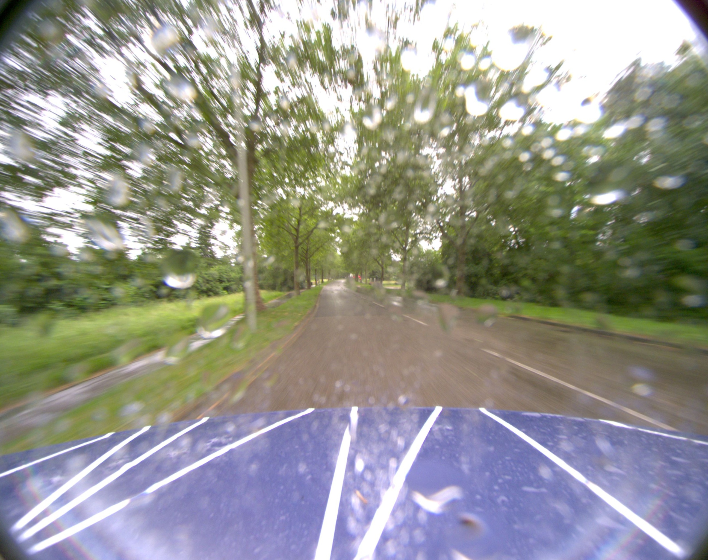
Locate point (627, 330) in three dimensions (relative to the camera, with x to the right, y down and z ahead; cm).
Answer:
(668, 116, 611)

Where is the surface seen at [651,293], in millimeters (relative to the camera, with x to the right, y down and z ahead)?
(13329, 471, 11187)

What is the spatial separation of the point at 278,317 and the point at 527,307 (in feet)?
33.6

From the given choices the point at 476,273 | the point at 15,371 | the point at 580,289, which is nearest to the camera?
the point at 15,371

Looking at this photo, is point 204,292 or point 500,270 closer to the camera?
point 500,270

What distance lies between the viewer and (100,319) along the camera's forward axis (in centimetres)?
1879

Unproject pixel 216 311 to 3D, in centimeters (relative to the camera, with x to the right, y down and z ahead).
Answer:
(-1294, 263, 2317)

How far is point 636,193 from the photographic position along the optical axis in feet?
38.3

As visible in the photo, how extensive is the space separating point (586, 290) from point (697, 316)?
20.0 ft

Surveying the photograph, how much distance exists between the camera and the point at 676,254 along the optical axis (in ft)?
28.7

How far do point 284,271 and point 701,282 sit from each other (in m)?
62.0

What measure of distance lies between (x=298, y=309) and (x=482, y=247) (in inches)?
1086

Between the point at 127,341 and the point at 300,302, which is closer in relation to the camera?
the point at 127,341

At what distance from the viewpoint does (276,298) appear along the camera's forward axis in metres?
39.6

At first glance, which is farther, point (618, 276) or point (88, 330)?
point (88, 330)

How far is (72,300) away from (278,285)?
41.5m

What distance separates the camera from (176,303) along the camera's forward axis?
1111 inches

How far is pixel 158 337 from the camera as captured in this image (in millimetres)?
13111

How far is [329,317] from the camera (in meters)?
10.9

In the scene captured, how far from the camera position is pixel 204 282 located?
126ft

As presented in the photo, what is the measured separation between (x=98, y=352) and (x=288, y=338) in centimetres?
973

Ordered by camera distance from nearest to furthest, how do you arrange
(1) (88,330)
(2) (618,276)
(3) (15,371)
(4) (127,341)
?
(3) (15,371) → (2) (618,276) → (4) (127,341) → (1) (88,330)

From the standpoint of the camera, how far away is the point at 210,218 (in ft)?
21.2
